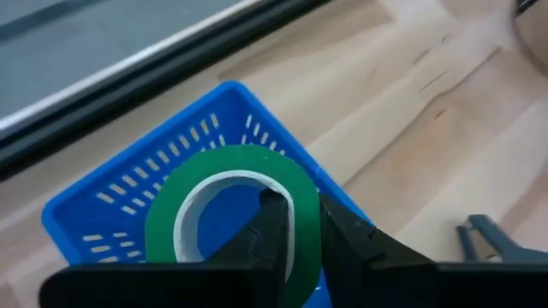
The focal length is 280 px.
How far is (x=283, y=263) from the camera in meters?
0.079

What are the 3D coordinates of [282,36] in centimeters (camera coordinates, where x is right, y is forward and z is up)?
(0.6, 23.1, 10.1)

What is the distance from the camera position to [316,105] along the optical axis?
0.215m

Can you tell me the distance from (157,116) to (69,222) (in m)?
0.095

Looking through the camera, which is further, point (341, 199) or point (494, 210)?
point (494, 210)

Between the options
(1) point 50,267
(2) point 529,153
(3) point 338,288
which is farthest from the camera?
(2) point 529,153

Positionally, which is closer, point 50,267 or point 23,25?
point 50,267

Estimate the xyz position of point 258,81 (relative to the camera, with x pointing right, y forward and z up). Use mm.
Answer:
(-14, 216, 58)

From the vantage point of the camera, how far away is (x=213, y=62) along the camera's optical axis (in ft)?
0.707

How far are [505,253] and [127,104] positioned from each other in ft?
0.847

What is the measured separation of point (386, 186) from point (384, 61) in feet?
0.360

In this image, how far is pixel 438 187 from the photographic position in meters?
0.207

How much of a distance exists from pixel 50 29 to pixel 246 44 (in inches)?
5.91

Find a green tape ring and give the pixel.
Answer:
(167,224)

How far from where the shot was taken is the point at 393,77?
0.763 feet

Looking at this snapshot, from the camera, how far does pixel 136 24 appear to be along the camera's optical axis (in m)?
0.219

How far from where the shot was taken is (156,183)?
0.505 feet

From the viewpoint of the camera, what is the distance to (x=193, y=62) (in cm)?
20.2
